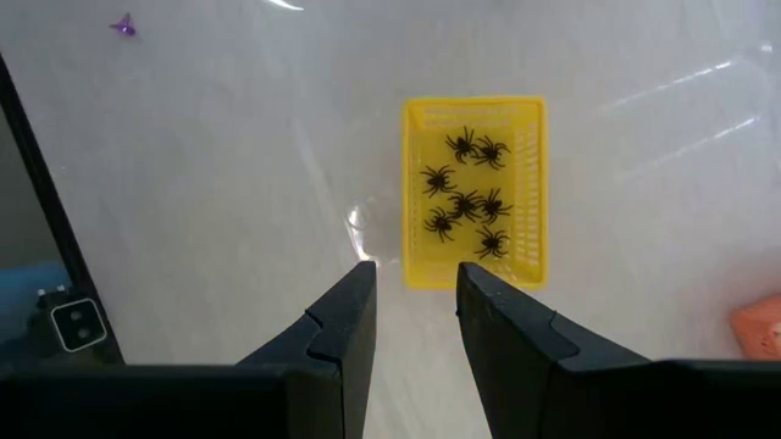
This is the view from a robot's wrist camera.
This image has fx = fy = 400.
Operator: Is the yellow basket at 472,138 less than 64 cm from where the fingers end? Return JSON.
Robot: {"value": true}
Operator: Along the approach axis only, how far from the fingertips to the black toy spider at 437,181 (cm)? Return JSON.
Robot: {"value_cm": 26.0}
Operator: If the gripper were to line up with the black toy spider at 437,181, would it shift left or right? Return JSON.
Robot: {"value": "right"}
